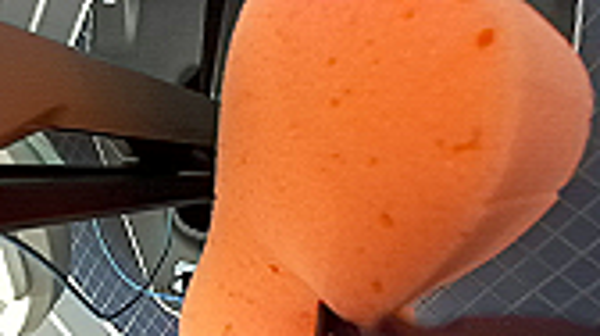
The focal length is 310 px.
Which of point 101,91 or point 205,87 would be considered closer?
point 101,91

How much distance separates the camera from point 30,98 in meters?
0.110

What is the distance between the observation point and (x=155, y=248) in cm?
46.7

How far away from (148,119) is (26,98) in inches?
2.18

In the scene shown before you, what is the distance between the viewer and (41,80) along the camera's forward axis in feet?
0.368

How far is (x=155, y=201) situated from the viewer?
0.593ft

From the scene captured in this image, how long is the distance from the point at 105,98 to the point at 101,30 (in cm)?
47.4

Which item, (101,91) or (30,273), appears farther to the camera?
(30,273)

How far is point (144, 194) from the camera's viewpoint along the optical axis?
0.171 m

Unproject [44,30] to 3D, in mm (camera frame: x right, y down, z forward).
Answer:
(-724, -412, 907)

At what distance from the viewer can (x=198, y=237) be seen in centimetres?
41.2

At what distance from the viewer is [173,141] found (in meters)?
0.180

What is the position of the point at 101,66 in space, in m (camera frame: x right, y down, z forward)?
(-0.083, -0.046, 0.136)

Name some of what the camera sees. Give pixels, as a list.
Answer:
- sponge (383, 151)

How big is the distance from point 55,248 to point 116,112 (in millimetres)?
470

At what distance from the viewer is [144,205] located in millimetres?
175

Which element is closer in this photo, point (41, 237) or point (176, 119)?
point (176, 119)

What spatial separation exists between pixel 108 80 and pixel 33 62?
30mm
